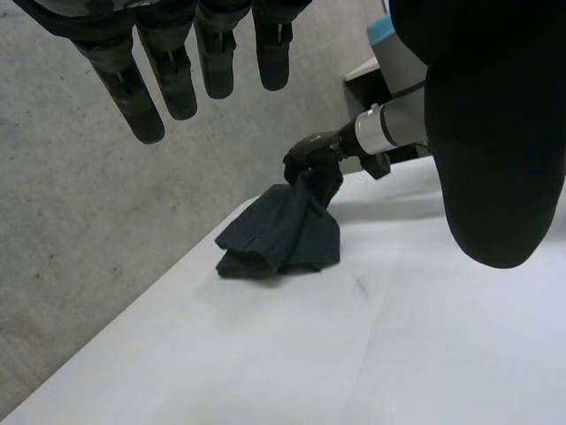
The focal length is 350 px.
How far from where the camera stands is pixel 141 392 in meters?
0.438

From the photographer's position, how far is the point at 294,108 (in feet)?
4.313

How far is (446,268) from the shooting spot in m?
0.405

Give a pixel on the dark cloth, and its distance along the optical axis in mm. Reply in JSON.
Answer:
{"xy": [283, 233], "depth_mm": 525}

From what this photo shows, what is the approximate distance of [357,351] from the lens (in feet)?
1.154

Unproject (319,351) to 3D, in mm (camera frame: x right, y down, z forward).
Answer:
(39, 146, 374)

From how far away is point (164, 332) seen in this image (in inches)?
21.52

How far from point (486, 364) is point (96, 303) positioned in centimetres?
65.5

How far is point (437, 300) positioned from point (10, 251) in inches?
25.58

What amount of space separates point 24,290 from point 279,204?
1.489 feet

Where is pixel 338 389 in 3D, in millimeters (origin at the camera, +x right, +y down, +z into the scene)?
(51, 163, 323)

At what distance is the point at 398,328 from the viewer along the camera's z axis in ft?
1.175

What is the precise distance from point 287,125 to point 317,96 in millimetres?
309

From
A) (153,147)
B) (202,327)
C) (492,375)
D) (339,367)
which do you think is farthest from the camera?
(153,147)

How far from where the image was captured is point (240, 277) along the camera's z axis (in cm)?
60.1

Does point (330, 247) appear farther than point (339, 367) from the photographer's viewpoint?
Yes

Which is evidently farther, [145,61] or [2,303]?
[145,61]

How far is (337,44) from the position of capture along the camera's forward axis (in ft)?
5.613
